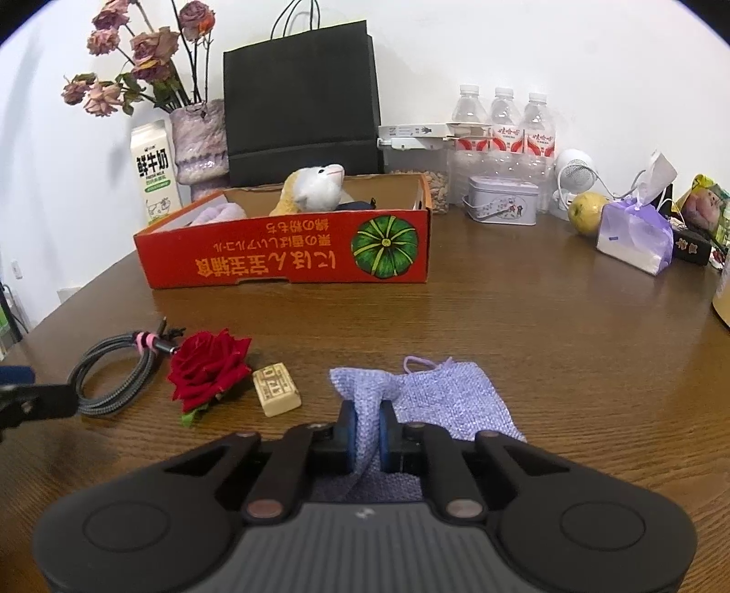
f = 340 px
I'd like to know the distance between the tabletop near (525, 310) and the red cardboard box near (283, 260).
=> 22.2 centimeters
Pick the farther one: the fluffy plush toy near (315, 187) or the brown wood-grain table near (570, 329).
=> The fluffy plush toy
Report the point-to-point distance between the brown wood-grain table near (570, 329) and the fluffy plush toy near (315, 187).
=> 27.5 centimeters
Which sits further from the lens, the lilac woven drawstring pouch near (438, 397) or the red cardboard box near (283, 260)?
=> The red cardboard box
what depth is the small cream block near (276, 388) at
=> 18.5 centimeters
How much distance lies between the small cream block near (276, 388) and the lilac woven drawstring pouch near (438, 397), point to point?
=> 8.9 centimeters
